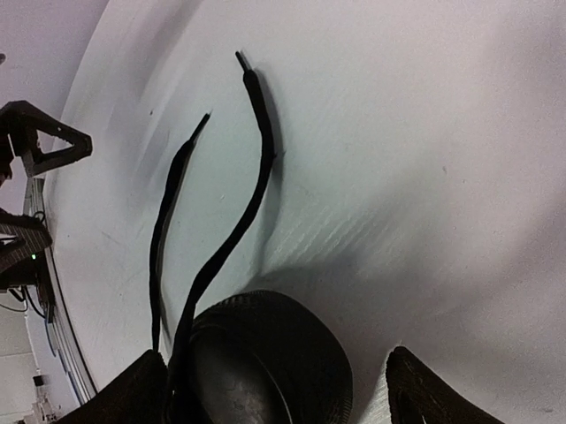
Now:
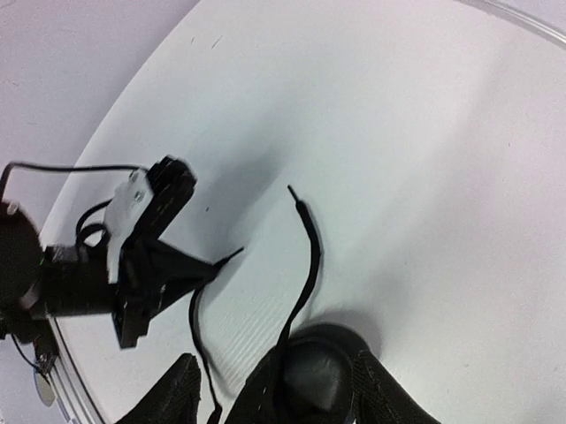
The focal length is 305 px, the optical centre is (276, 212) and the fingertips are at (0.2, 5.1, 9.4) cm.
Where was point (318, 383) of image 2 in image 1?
[230, 411]
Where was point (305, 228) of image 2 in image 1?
[255, 115]
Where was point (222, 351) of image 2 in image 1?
[173, 305]
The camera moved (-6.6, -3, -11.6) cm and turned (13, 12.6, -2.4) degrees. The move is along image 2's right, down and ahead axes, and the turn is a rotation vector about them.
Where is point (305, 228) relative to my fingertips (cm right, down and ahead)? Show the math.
Match in image 1: (255, 115)
Lens distortion: small
Corrected for the turn = (255, 115) rotated by (-13, -12.6, 2.4) degrees = (190, 183)
Disparity in x = 190 - 305 = -115 px
Pixels from centre = 190 - 276 = -86 px
Depth = (focal length * move right - pixels from centre * move ahead) / disparity = (305 * (-6.6) - (-86) * (-11.6)) / (-115) = (-2013 - 997.6) / (-115) = -3010.6 / (-115) = 26.2 cm
Right of the camera = (x - centre x) * depth / focal length = (305 - 276) * 26.2 / 305 = 2.5 cm
Down from the camera = (y - centre y) * depth / focal length = (228 - 212) * 26.2 / 305 = 1.4 cm
From the fingertips = (right, down, depth) - fingertips = (2.5, 1.4, 26.2) - (0.2, 5.1, 9.4) = (2.3, -3.7, 16.8) cm
Between the fingers? no
